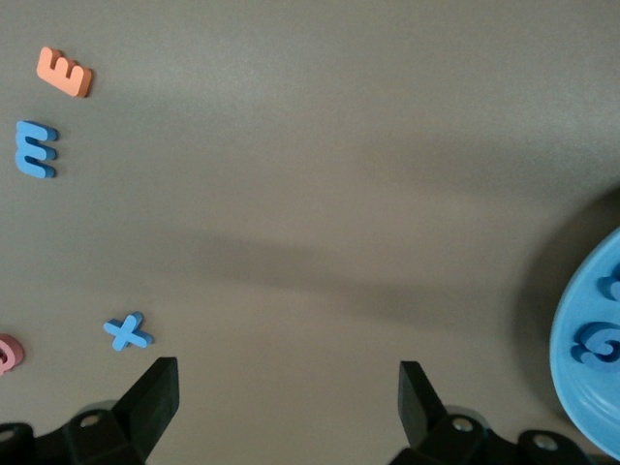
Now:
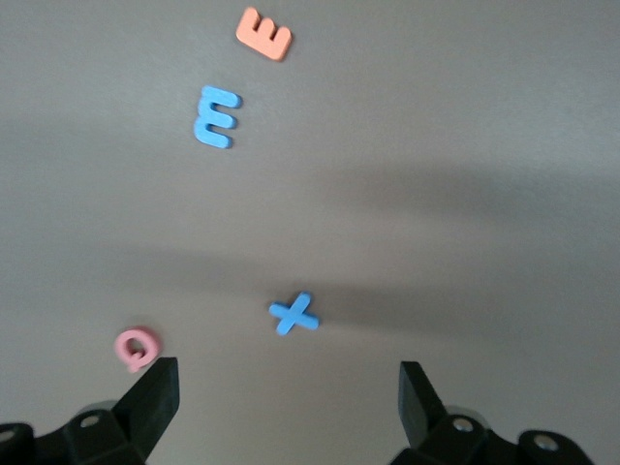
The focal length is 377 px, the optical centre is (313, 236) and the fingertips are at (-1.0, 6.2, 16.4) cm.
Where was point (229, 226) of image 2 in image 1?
[62, 248]
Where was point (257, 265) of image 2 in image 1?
[90, 286]
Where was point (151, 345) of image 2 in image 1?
[10, 351]
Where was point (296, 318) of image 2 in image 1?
[127, 336]
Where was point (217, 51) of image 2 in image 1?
[27, 87]
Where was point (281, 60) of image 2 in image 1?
[84, 95]
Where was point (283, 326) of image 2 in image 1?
[117, 344]
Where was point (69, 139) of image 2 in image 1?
out of view
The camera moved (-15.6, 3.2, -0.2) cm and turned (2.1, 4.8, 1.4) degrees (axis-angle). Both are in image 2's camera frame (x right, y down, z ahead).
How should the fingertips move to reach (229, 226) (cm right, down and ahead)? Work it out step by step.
Match in image 1: (62, 248)
Lens distortion: small
Without the rotation = (62, 248) rotated by (-2.1, -4.8, -1.4) degrees = (14, 270)
Disparity in x = 14 - 229 = -215 px
Pixels from centre = 14 - 313 = -299 px
Depth = (focal length · move right - pixels from centre · move ahead) / disparity = (377 · (-15.6) - (-299) · (-0.2)) / (-215) = (-5881.2 - 59.8) / (-215) = -5941 / (-215) = 27.6 cm
Right of the camera = (x - centre x) · depth / focal length = (229 - 313) · 27.6 / 377 = -6.1 cm
Down from the camera = (y - centre y) · depth / focal length = (226 - 236) · 27.6 / 377 = -0.7 cm
From the fingertips = (right, down, depth) - fingertips = (-6.1, -0.7, 27.6) - (-1.0, 6.2, 16.4) = (-5.1, -6.9, 11.2) cm
Between the fingers? no
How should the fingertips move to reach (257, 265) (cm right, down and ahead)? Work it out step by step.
Match in image 1: (90, 286)
Lens distortion: small
Without the rotation = (90, 286) rotated by (-2.1, -4.8, -1.4) degrees = (45, 310)
Disparity in x = 45 - 257 = -212 px
Pixels from centre = 45 - 313 = -268 px
Depth = (focal length · move right - pixels from centre · move ahead) / disparity = (377 · (-15.6) - (-268) · (-0.2)) / (-212) = (-5881.2 - 53.6) / (-212) = -5934.8 / (-212) = 28.0 cm
Right of the camera = (x - centre x) · depth / focal length = (257 - 313) · 28.0 / 377 = -4.2 cm
Down from the camera = (y - centre y) · depth / focal length = (265 - 236) · 28.0 / 377 = 2.2 cm
From the fingertips = (right, down, depth) - fingertips = (-4.2, 2.2, 28.0) - (-1.0, 6.2, 16.4) = (-3.2, -4.0, 11.6) cm
Between the fingers? no
